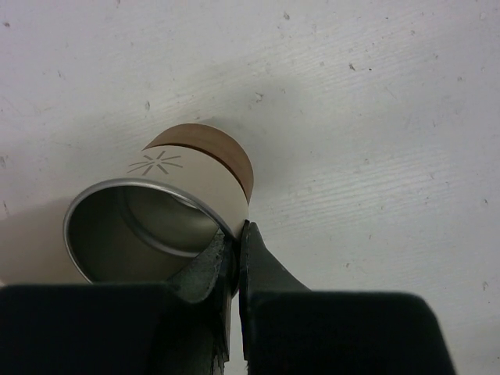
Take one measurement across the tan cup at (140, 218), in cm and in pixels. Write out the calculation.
Real size ≈ 10.6 cm
Edges: (71, 258), (247, 159)
Size in the image = √((247 − 71)² + (258 − 159)²) = 202 px
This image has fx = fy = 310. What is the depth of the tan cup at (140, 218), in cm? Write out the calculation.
Depth = focal length × real size / size in the image = 310 × 10.6 / 202 = 16.3 cm
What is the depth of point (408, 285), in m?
0.226
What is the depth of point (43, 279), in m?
0.250
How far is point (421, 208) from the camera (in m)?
0.209
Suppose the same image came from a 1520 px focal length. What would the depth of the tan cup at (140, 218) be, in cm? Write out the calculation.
Depth = focal length × real size / size in the image = 1520 × 10.6 / 202 = 79.8 cm
